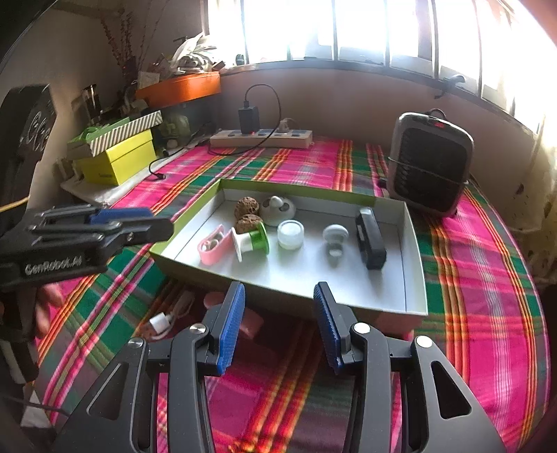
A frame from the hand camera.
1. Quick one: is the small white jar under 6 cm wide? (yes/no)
Yes
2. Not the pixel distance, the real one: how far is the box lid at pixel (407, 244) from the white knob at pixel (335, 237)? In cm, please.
I get 7.7 cm.
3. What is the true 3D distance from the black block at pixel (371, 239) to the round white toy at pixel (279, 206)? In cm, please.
The distance is about 10.9 cm.
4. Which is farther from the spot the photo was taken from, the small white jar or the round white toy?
The round white toy, by depth.
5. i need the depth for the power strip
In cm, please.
About 46.6 cm.
